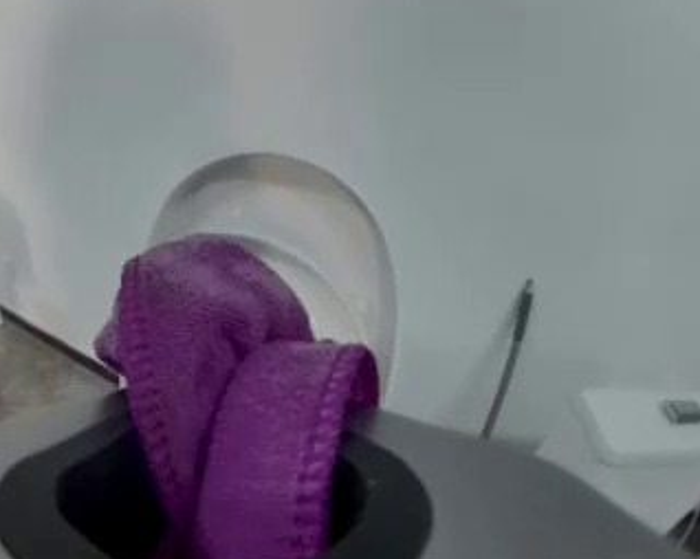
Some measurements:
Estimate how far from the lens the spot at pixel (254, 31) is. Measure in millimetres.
around 574 millimetres

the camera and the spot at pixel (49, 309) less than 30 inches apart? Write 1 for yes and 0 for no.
0

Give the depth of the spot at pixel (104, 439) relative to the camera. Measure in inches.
around 2.4 inches

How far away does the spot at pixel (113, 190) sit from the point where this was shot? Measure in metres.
around 0.764 metres

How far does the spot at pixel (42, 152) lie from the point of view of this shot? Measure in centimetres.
around 72.0 centimetres

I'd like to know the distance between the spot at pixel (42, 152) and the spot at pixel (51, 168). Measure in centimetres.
around 6.8 centimetres

